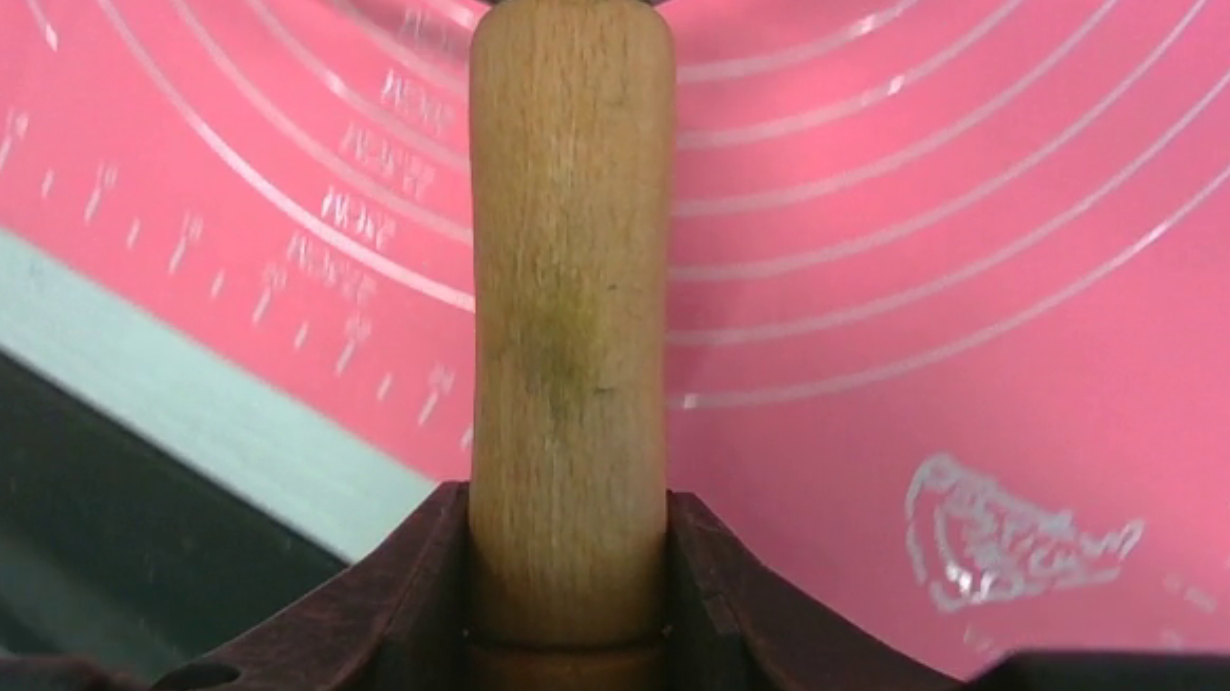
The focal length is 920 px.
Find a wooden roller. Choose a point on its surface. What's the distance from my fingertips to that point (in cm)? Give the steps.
Where the fingertips would meet: at (566, 508), depth ≈ 14.9 cm
Wooden roller: at (569, 64), depth ≈ 12.4 cm
Forward = object depth - fingertip depth = 12.4 - 14.9 = -2.5 cm
Right of the fingertips ≈ 0.1 cm
Down from the fingertips ≈ -6.3 cm
Straight-line distance = sqrt(forward^2 + right^2 + down^2) = sqrt((-2.5)^2 + 0.1^2 + (-6.3)^2) = 6.8 cm
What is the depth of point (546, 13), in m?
0.124
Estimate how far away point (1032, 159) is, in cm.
16.2
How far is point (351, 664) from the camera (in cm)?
7.6
